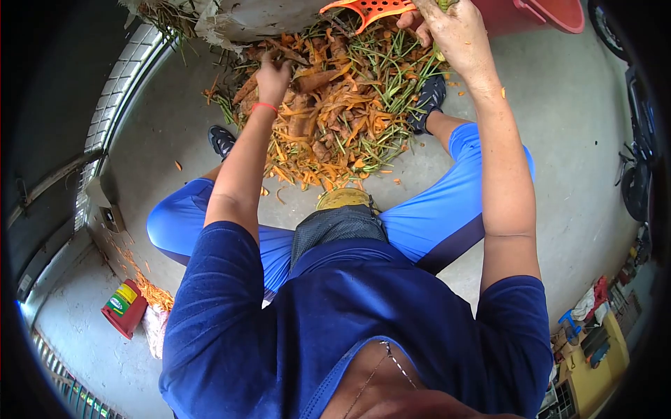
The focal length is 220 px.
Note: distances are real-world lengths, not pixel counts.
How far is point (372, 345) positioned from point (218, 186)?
288mm

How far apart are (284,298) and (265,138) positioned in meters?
0.268

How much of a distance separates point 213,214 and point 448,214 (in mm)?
361

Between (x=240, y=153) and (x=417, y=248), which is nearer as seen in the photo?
(x=240, y=153)

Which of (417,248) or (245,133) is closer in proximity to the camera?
(245,133)

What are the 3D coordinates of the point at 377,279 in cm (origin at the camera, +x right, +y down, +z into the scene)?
(4.9, 8.2, 24.4)

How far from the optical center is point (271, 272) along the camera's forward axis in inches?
15.99

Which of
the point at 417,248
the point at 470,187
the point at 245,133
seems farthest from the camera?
the point at 417,248

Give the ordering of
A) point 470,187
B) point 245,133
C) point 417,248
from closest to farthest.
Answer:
1. point 470,187
2. point 245,133
3. point 417,248

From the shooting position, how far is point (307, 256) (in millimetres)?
391

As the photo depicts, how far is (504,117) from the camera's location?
15.0 centimetres

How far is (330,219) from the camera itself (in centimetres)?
40.7

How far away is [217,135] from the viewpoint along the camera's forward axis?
68.8 cm

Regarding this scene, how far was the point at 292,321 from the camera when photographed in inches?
6.98

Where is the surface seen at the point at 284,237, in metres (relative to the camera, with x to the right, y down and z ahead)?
(-0.115, 0.061, 0.465)

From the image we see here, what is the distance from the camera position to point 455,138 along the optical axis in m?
0.375

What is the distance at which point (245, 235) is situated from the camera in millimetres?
241

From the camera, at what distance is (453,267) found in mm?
1028

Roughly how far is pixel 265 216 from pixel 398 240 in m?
0.641

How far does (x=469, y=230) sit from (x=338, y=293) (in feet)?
0.846

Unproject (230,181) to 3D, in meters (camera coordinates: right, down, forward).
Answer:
(-0.154, -0.042, 0.284)

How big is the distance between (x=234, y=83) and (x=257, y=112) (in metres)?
0.478
